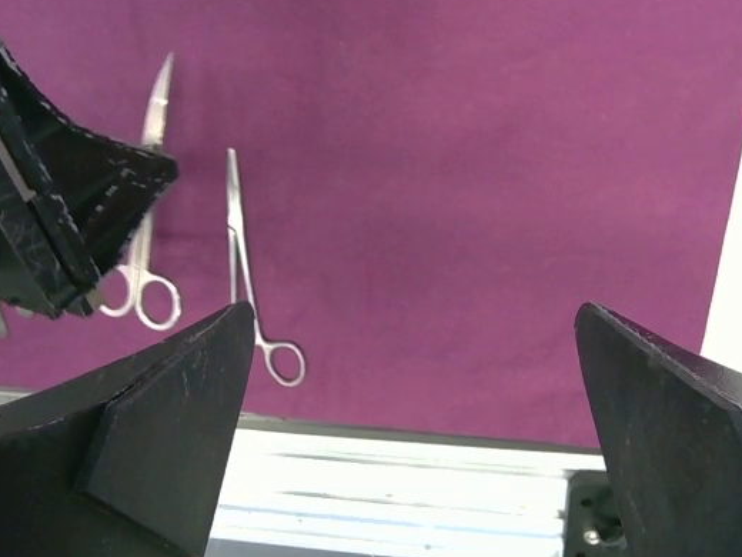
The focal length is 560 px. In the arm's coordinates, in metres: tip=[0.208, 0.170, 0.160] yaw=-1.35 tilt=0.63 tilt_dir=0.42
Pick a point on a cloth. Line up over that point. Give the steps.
Cloth: at (480, 102)
Spot straight below the gripper: (460, 212)
Offset right in the image ≈ 0.008 m
Offset up in the image ≈ 0.056 m
Image right, in the arm's axes = (cos(yaw), sin(yaw)) = (cos(-1.35), sin(-1.35)) = (0.219, -0.976)
Image up, in the arm's axes = (-sin(yaw), cos(yaw)) = (0.976, 0.219)
Move = offset right × image right + offset up × image up = 0.008 × (0.219, -0.976) + 0.056 × (0.976, 0.219) = (0.056, 0.004) m
Target = tip + move = (0.208, 0.170) + (0.056, 0.004) = (0.264, 0.174) m
Distance to move = √(0.056² + 0.004²) = 0.056 m
Lined up before the move (within 0.02 m)? 0.056 ≥ 0.02, so no
